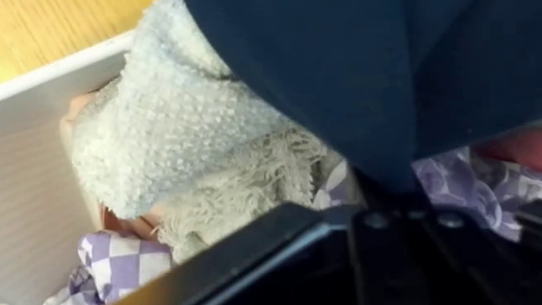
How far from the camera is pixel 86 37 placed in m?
0.39

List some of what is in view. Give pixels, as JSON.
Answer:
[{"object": "pale fuzzy towel", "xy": [168, 125]}, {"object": "t-shirt", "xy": [369, 1]}]

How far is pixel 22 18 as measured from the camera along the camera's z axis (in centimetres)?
39.9

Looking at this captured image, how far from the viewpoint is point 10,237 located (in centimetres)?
32.3

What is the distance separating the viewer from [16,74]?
16.07 inches

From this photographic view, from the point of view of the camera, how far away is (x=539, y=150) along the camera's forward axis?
1.030 feet

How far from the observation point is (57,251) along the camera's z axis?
35.1 centimetres

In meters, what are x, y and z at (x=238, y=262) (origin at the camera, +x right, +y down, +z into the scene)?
(-0.006, 0.020, 0.113)

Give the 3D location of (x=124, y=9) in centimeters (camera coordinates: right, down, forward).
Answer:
(-9.3, -9.1, 38.3)

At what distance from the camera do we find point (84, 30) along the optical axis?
0.39m

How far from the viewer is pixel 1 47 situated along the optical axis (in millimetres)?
407

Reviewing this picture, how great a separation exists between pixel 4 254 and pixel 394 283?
0.27 m
